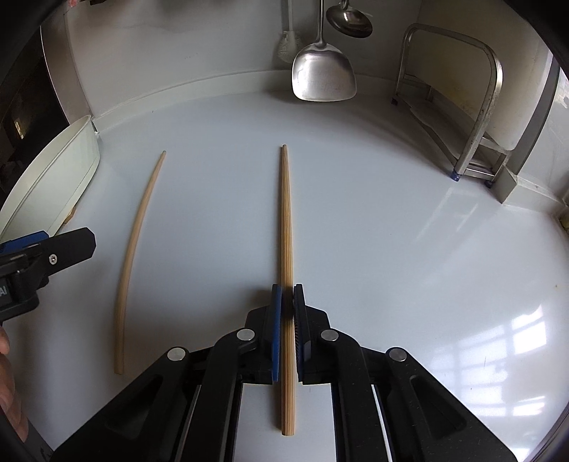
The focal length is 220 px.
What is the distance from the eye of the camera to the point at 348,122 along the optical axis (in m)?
0.244

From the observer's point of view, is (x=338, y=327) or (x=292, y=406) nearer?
(x=292, y=406)

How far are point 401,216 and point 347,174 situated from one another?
0.204 ft

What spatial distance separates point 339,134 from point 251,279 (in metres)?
0.193

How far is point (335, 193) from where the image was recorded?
174 mm

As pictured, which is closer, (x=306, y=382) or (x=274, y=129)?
(x=306, y=382)

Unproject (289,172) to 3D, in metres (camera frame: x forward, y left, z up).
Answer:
(0.189, -0.003, 0.063)

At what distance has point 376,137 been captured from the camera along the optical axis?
0.739ft

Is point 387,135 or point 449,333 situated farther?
point 387,135

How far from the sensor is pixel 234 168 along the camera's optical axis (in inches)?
7.67

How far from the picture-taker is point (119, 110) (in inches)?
12.12

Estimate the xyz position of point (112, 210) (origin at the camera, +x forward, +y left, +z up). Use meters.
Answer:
(0.177, 0.184, 0.034)

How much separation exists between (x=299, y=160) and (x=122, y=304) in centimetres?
19.6

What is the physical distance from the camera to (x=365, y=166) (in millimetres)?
194

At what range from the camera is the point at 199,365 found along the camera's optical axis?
6.3cm

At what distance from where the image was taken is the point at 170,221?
164 mm

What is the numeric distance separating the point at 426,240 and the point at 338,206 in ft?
0.254
